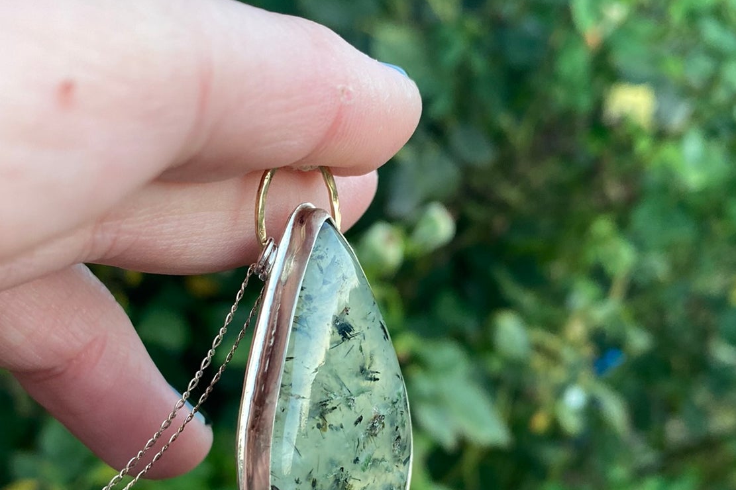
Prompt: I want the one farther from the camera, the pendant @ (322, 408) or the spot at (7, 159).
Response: The pendant @ (322, 408) is further.

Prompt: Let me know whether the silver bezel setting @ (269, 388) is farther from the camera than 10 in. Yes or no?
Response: No.

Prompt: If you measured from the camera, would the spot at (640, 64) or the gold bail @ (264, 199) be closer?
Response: The gold bail @ (264, 199), by the look of it.

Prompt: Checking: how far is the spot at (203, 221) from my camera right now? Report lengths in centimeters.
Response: Roughly 16.1 cm.

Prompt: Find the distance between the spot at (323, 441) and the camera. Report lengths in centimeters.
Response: Roughly 14.5 cm from the viewpoint.

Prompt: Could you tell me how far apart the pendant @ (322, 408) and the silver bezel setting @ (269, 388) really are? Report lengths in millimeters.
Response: approx 7 mm

